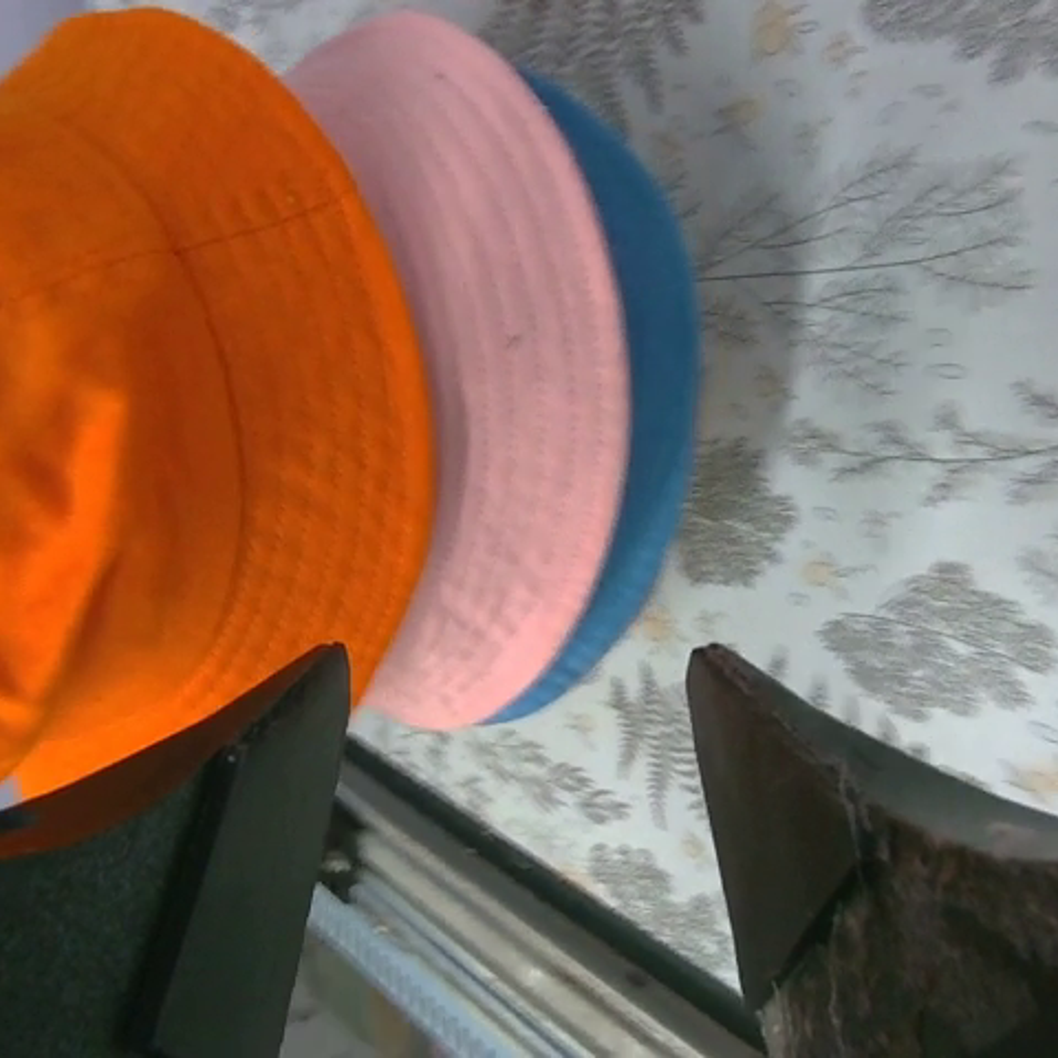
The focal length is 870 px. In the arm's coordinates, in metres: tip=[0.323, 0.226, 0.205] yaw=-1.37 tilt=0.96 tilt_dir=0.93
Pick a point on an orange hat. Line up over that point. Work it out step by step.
Orange hat: pixel (122, 419)
Where the gripper would land: (929, 499)
Gap right in the picture ≈ -0.077 m
Gap up in the picture ≈ 0.037 m
Picture right, in the arm's axes = (cos(yaw), sin(yaw)) = (cos(-1.37), sin(-1.37)) = (0.199, -0.980)
Picture up, in the arm's axes = (-sin(yaw), cos(yaw)) = (0.980, 0.199)
Move = gap right · picture right + gap up · picture up = -0.077 · (0.199, -0.980) + 0.037 · (0.980, 0.199) = (0.021, 0.083) m
New position = tip + move = (0.323, 0.226) + (0.021, 0.083) = (0.344, 0.309) m
Length of the move = √(0.021² + 0.083²) = 0.086 m
Already lined up (within 0.02 m)? 0.086 ≥ 0.02, so no
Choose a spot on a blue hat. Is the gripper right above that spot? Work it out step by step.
Blue hat: pixel (660, 318)
Where the gripper would land: (929, 499)
Gap right in the picture ≈ -0.048 m
Gap up in the picture ≈ 0.058 m
Picture right, in the arm's axes = (cos(yaw), sin(yaw)) = (cos(-1.37), sin(-1.37)) = (0.199, -0.980)
Picture up, in the arm's axes = (-sin(yaw), cos(yaw)) = (0.980, 0.199)
Move = gap right · picture right + gap up · picture up = -0.048 · (0.199, -0.980) + 0.058 · (0.980, 0.199) = (0.047, 0.059) m
New position = tip + move = (0.323, 0.226) + (0.047, 0.059) = (0.370, 0.285) m
Length of the move = √(0.047² + 0.059²) = 0.075 m
Lined up (within 0.02 m)? 0.075 ≥ 0.02, so no
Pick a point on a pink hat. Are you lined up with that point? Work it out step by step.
Pink hat: pixel (459, 159)
Where the gripper would land: (929, 499)
Gap right in the picture ≈ -0.075 m
Gap up in the picture ≈ 0.098 m
Picture right, in the arm's axes = (cos(yaw), sin(yaw)) = (cos(-1.37), sin(-1.37)) = (0.199, -0.980)
Picture up, in the arm's axes = (-sin(yaw), cos(yaw)) = (0.980, 0.199)
Move = gap right · picture right + gap up · picture up = -0.075 · (0.199, -0.980) + 0.098 · (0.980, 0.199) = (0.081, 0.093) m
New position = tip + move = (0.323, 0.226) + (0.081, 0.093) = (0.404, 0.319) m
Length of the move = √(0.081² + 0.093²) = 0.123 m
Lined up (within 0.02 m)? 0.123 ≥ 0.02, so no
